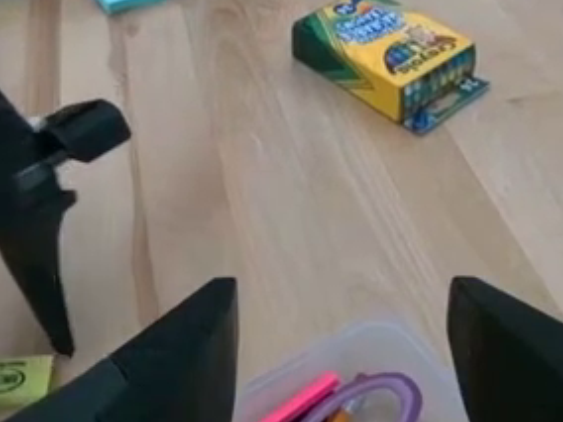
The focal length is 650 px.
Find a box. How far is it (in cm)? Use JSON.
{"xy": [367, 42], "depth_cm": 40.6}
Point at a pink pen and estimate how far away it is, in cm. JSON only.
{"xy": [314, 393], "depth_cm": 26.1}
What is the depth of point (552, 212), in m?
0.342
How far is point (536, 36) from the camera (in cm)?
45.2
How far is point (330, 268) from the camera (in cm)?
32.4
